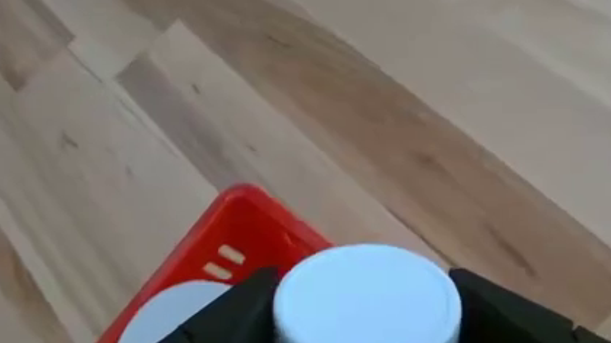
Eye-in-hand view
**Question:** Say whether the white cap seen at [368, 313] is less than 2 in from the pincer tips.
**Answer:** Yep.

